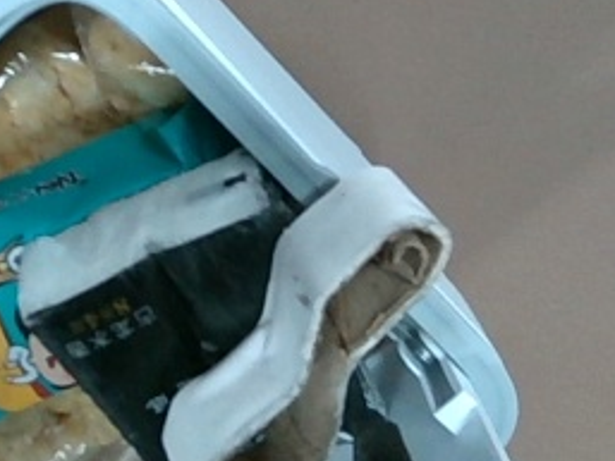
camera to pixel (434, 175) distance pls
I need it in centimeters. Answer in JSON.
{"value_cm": 31.4}
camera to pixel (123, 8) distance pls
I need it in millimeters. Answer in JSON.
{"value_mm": 164}
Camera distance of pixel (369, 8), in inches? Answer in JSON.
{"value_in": 11.4}
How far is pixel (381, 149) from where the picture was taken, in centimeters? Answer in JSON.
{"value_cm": 30.9}
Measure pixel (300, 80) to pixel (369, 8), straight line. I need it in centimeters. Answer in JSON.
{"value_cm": 3.2}
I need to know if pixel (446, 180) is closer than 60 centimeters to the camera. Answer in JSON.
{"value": true}
